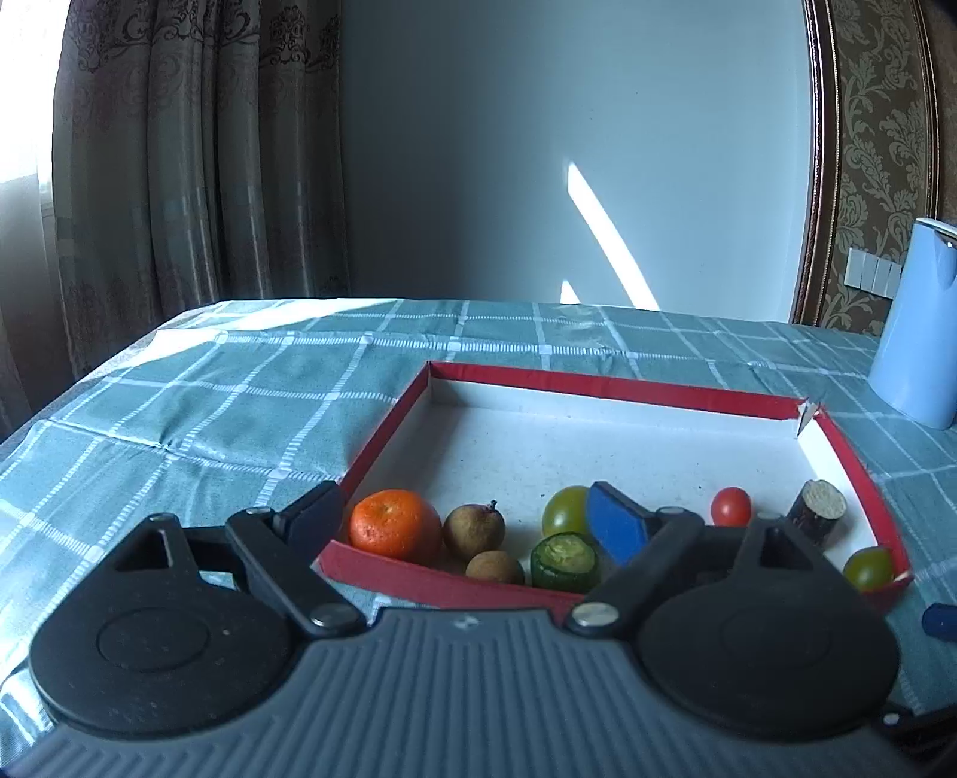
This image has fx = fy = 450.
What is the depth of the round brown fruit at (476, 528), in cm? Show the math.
Physical size ≈ 3.0 cm
Edge pixels: (445, 542), (502, 517)
Apparent size = sqrt((502 - 445)^2 + (542 - 517)^2) = 62 px
Distance = focal length * physical size / apparent size = 450 * 3.0 / 62 = 21.8 cm
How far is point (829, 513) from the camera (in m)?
0.175
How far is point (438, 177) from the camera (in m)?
1.075
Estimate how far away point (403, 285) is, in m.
1.238
